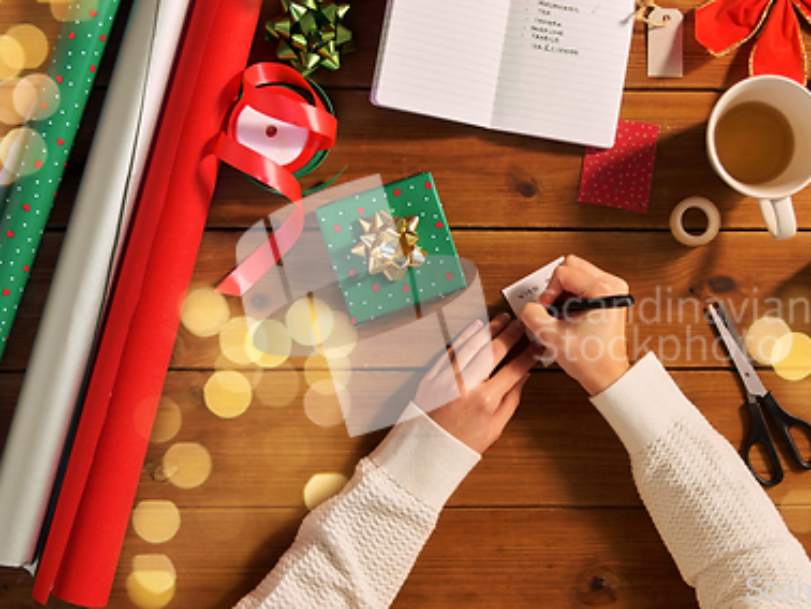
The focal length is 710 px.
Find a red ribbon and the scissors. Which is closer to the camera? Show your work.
Red ribbon: pixel (264, 170), depth ≈ 50.6 cm
Scissors: pixel (762, 406), depth ≈ 56.2 cm
Comparison: 50.6 < 56.2
Closer: red ribbon
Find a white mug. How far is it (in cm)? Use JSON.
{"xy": [799, 144], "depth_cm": 51.9}
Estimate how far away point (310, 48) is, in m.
0.532
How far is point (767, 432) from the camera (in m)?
0.552
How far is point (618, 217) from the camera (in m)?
0.561
